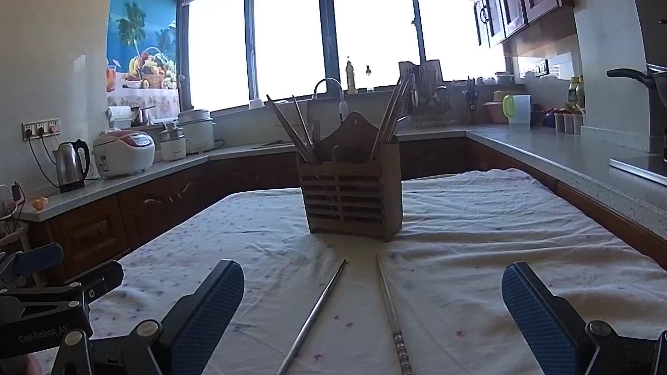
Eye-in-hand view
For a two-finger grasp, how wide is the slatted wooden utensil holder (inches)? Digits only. 6.2
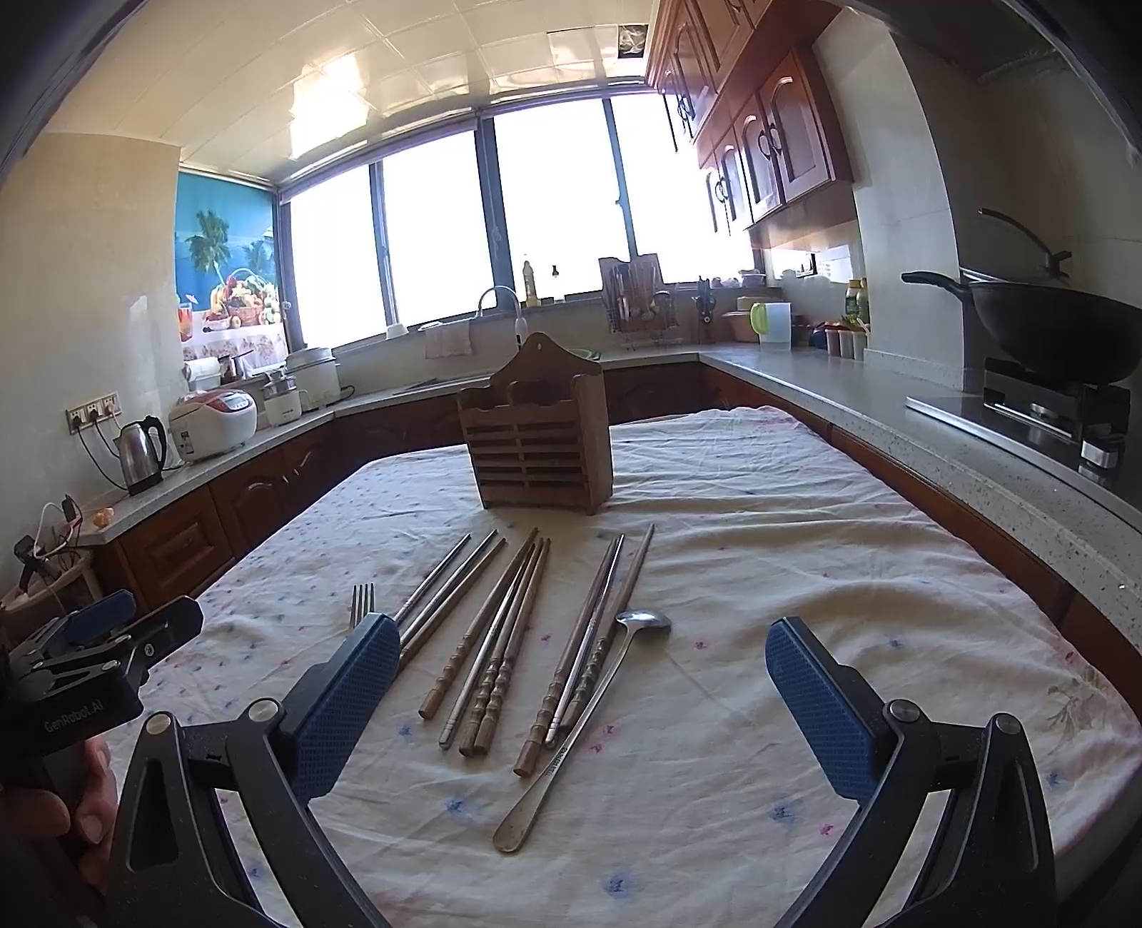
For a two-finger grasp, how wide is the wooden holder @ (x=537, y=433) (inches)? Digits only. 6.3
